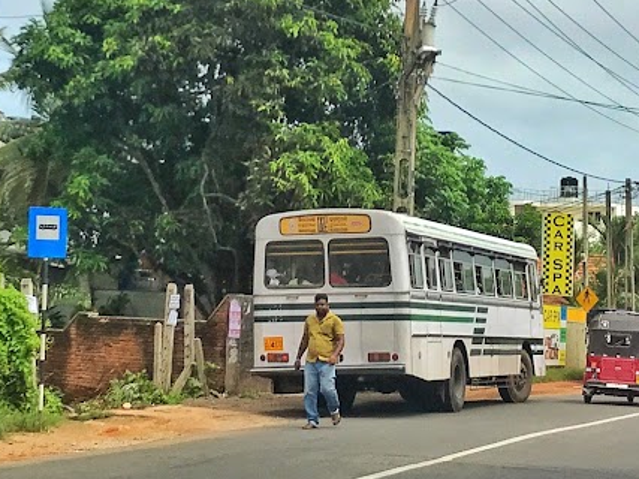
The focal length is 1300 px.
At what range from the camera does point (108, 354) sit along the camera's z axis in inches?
953

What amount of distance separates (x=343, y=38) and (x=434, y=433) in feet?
49.1

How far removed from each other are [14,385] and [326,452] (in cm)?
555

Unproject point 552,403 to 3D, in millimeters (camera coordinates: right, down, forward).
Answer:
(5149, 3618, 28485)

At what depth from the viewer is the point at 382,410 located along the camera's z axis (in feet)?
77.9

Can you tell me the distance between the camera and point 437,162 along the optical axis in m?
35.1

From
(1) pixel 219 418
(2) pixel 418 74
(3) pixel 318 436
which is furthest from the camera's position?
(2) pixel 418 74

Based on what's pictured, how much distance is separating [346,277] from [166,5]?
11653mm

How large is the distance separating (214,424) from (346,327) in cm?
274

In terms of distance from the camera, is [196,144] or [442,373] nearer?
[442,373]

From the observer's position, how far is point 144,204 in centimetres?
3248

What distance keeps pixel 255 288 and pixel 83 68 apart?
12.3 metres

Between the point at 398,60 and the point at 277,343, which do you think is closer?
the point at 277,343

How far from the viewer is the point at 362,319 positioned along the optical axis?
69.1 ft

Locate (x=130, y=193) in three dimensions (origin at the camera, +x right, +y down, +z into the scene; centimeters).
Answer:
(-466, -113, 3243)

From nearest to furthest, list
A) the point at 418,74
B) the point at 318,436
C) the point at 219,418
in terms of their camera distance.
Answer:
the point at 318,436 → the point at 219,418 → the point at 418,74

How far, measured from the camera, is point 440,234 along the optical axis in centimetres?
2267

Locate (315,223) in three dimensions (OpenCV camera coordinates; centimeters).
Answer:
(-7, -26, 2128)

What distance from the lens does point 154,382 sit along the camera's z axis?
23388 millimetres

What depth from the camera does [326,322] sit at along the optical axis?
1888 centimetres

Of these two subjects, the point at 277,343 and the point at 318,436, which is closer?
the point at 318,436

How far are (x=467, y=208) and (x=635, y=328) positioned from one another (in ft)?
31.3

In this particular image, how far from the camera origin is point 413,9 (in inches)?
1104
